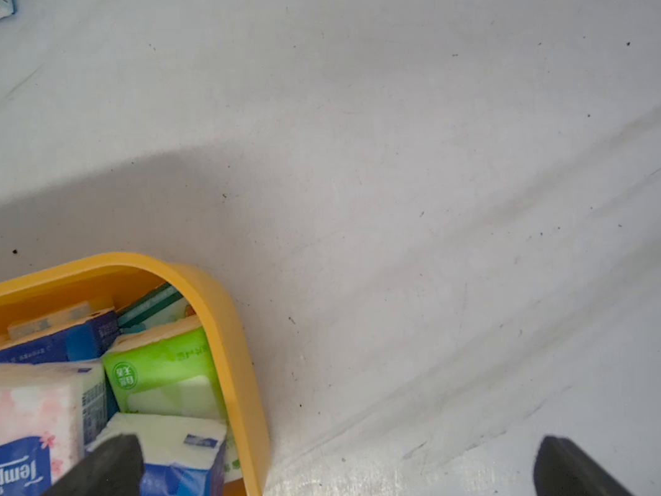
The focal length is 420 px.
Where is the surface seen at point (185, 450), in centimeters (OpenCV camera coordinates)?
(-5.8, 7.6, 17.4)

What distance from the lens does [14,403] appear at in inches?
6.89

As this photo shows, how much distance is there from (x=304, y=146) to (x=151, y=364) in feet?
0.440

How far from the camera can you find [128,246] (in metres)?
0.259

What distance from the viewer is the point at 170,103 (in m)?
0.253

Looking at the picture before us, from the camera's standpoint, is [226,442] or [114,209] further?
[114,209]

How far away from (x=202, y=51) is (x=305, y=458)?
0.235 metres

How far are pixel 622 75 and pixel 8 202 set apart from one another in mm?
375

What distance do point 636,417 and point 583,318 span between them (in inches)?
2.34

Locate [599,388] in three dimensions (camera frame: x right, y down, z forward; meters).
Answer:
(0.153, 0.073, 0.237)

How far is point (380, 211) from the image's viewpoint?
0.799 feet

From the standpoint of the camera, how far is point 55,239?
264 mm

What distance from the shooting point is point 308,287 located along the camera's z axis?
25.0 centimetres

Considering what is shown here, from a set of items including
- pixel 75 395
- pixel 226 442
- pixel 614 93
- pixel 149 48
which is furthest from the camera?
pixel 149 48

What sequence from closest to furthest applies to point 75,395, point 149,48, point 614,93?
point 75,395 → point 614,93 → point 149,48

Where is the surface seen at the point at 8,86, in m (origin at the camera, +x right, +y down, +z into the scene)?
(-0.203, -0.096, 0.263)

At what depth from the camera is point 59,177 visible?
0.859ft

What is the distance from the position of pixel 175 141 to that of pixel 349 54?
11.5cm

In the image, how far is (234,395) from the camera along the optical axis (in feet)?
0.619

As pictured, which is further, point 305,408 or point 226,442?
point 305,408

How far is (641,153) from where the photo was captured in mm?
229

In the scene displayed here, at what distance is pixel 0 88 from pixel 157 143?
109 mm

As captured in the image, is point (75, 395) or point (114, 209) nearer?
point (75, 395)
